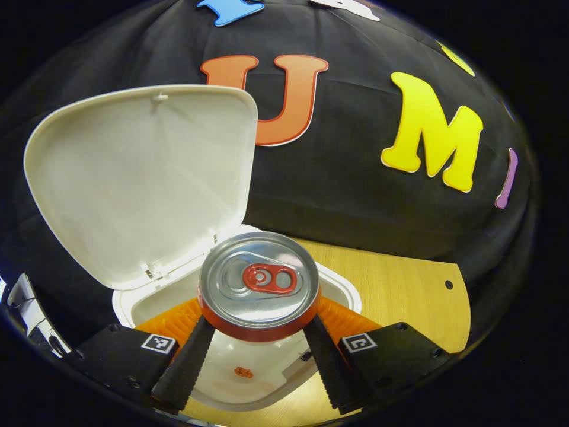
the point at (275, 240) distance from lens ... 0.105 meters
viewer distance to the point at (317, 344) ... 0.081 meters
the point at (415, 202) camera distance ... 0.435 meters
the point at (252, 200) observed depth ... 0.500 meters
